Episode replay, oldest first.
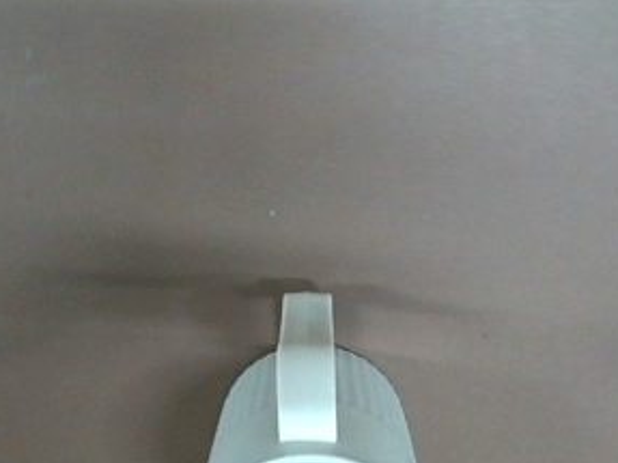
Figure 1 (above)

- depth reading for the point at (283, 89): 310 millimetres.
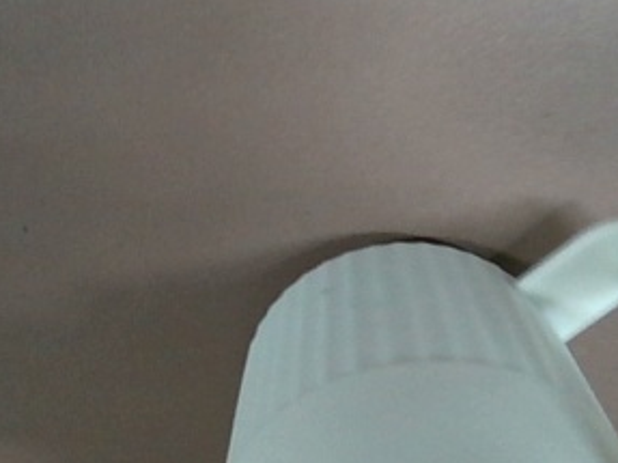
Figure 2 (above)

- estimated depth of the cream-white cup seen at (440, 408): 127 millimetres.
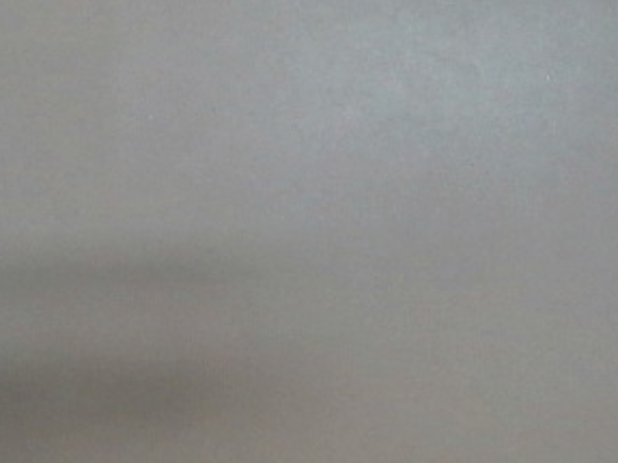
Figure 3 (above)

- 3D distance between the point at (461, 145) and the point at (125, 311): 272 millimetres.
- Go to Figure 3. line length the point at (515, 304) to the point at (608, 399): 102 millimetres.
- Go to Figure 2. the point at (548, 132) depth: 187 millimetres.
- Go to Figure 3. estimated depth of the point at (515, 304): 616 millimetres.
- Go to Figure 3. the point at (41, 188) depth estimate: 599 millimetres.
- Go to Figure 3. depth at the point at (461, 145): 603 millimetres.
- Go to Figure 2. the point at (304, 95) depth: 189 millimetres.
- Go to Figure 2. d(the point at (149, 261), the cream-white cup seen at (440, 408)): 100 millimetres.
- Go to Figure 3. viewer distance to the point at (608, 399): 626 millimetres.
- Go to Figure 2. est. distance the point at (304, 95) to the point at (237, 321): 59 millimetres.
